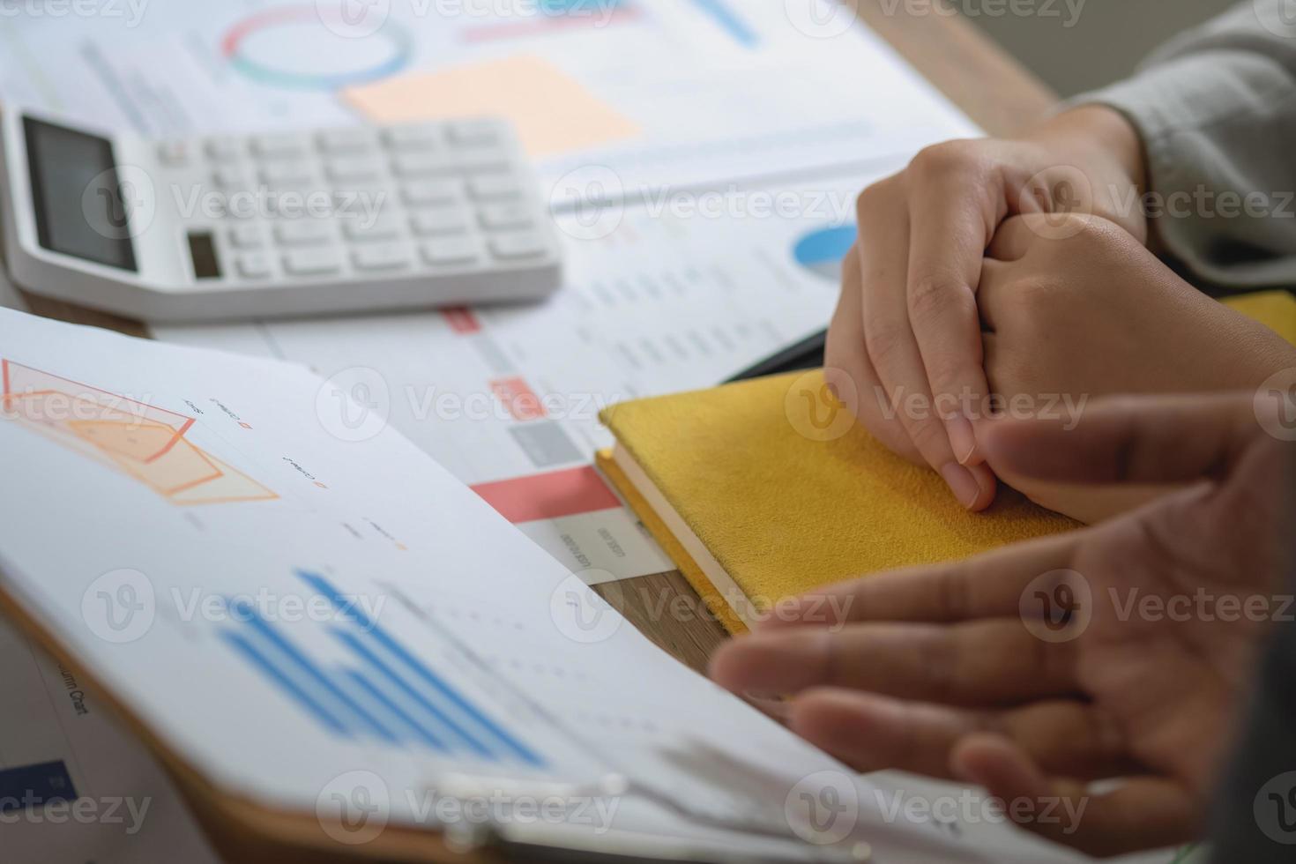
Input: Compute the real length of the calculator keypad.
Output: approximately 11.7 cm
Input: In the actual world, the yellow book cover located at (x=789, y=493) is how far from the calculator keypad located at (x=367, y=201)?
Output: approximately 17.6 cm
